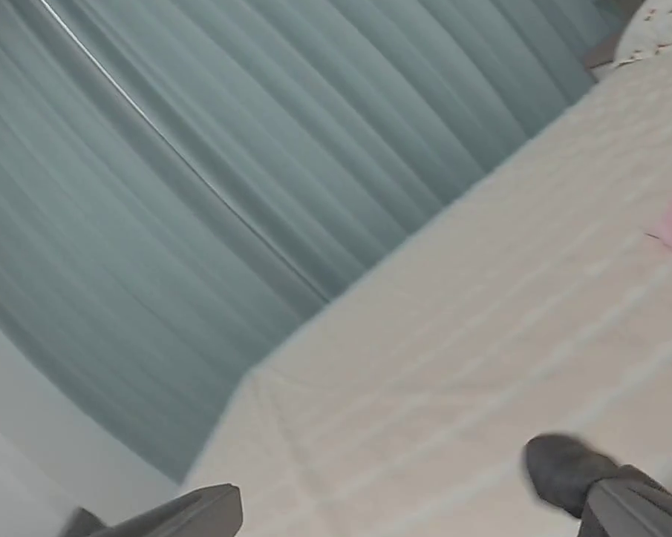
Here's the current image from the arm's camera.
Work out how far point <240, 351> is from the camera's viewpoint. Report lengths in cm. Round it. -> Roughly 174 centimetres
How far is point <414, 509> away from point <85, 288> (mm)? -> Roughly 1967 millimetres
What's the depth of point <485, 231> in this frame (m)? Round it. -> Roughly 0.69 metres
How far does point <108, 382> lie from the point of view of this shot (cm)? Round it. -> Roughly 195 centimetres
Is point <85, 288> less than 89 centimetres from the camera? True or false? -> False
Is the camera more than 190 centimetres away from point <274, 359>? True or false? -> False
